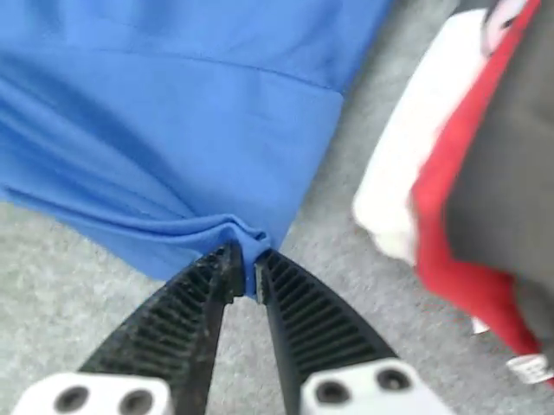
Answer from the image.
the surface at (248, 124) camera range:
5.9 inches
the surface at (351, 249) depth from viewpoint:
7.1 inches
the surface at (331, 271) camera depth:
7.2 inches
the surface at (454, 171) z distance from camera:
5.0 inches
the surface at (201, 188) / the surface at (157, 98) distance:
1.5 inches
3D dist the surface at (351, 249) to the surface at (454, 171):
2.6 inches
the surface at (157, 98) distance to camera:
5.9 inches
